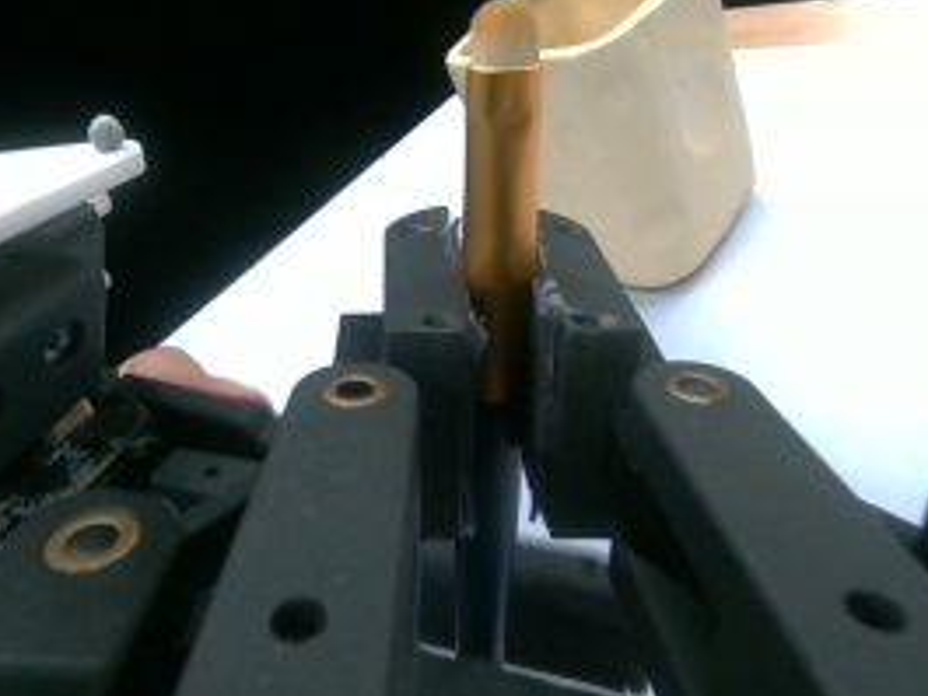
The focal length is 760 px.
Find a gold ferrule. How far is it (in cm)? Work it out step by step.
Pixel: (502, 92)
Opposite edges: (496, 400), (505, 68)
Span in the image = sqrt((505 - 496)**2 + (400 - 68)**2) = 332 px
Real span ~ 4.0 cm
Distance = focal length * real span / span in the image = 760 * 4.0 / 332 = 9.2 cm
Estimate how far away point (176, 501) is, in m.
0.140
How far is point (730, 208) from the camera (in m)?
0.307
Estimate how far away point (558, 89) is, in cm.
25.9
